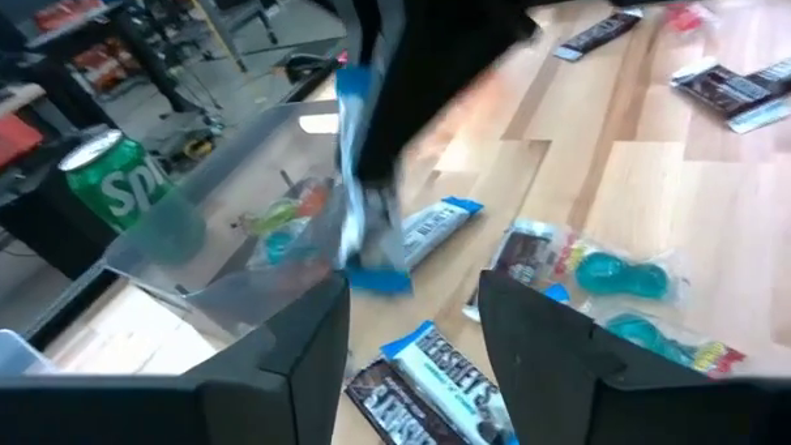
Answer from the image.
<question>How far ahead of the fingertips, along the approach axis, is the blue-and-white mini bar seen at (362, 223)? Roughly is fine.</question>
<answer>5 cm.</answer>
